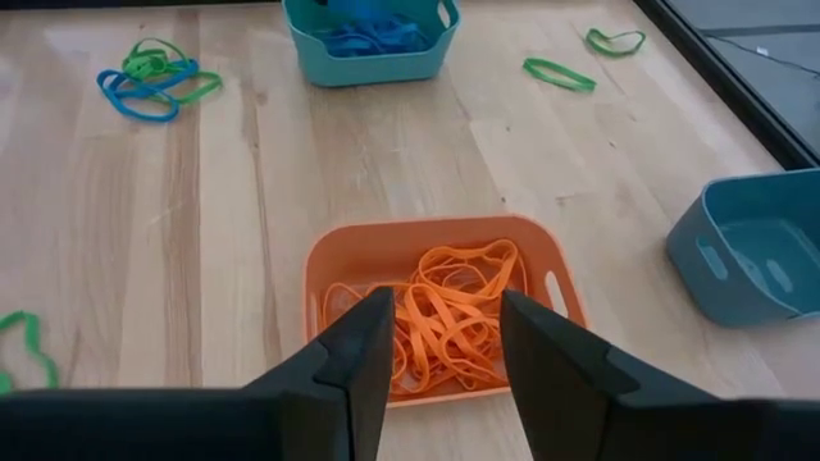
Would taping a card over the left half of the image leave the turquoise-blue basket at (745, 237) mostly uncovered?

Yes

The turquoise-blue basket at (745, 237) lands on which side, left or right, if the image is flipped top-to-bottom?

Right

